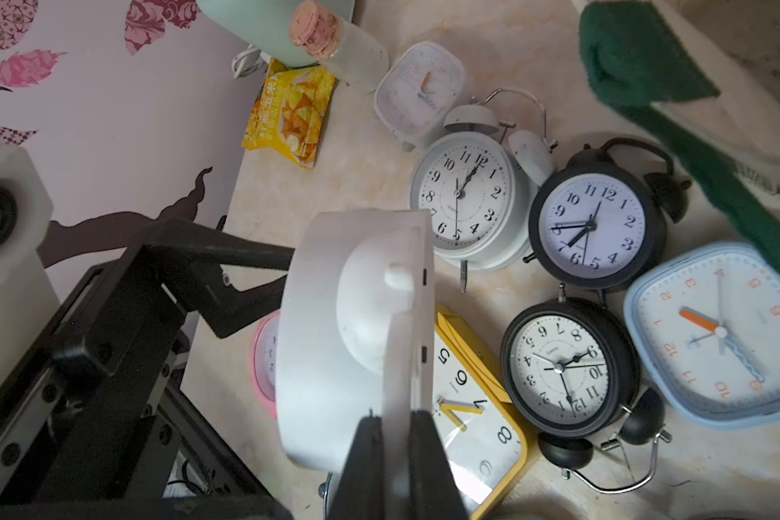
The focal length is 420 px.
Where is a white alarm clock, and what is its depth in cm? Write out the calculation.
Position in the image: (477, 175)
Edge pixels: (450, 113), (527, 245)
Apparent size = sqrt((527 - 450)**2 + (245 - 113)**2) = 153 px
Real size ~ 12.6 cm
Distance from the camera = focal length * real size / apparent size = 420 * 12.6 / 153 = 34.6 cm
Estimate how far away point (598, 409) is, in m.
0.276
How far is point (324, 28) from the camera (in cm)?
43.0
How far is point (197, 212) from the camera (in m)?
0.703
